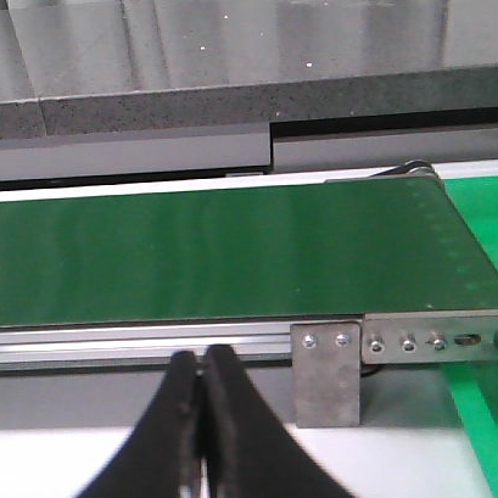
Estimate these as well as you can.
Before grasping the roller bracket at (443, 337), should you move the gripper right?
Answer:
Yes.
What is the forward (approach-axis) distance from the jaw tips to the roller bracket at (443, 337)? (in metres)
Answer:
Something like 0.150 m.
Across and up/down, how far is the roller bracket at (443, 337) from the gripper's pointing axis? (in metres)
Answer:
Shift 0.115 m to the right and 0.077 m down.
